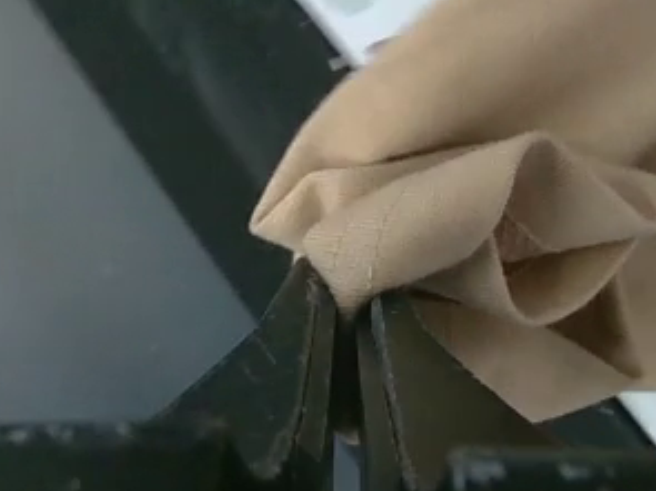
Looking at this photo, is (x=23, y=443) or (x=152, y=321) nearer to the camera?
(x=23, y=443)

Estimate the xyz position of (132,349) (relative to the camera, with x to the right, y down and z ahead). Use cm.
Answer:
(-9.3, 4.9, 42.7)

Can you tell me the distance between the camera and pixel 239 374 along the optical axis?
93mm

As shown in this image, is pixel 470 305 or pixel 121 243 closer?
pixel 470 305

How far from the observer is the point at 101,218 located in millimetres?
405

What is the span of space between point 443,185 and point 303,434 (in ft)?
0.193

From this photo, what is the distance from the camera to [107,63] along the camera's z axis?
36.1cm

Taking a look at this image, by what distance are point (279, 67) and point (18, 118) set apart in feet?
0.592

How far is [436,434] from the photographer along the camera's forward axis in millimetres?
76

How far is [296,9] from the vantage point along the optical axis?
28.6 centimetres

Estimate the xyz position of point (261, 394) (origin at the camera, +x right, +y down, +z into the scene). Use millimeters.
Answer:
(-6, 14, 86)

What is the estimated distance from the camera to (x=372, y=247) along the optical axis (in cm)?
12.2

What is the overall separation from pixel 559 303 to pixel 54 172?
0.321 metres

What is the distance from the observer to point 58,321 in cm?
46.6

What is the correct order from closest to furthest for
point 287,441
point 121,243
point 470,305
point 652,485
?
1. point 652,485
2. point 287,441
3. point 470,305
4. point 121,243

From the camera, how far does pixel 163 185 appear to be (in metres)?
0.364

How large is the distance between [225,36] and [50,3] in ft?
0.351

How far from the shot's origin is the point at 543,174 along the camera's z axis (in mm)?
140

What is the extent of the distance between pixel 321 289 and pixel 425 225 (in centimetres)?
1.7

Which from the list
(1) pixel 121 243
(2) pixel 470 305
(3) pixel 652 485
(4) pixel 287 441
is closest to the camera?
(3) pixel 652 485

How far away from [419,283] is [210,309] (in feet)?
0.838

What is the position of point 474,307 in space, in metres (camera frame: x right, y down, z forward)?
(0.023, 0.010, 0.138)

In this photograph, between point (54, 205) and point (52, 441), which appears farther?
point (54, 205)
